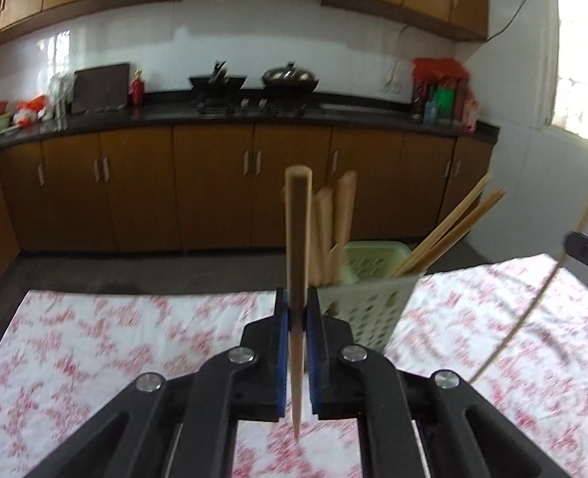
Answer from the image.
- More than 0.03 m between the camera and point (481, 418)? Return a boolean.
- True
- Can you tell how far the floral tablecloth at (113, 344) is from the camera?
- 0.34 m.
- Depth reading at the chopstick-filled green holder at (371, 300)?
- 0.30 m.
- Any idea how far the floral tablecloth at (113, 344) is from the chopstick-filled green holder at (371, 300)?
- 0.34 m.
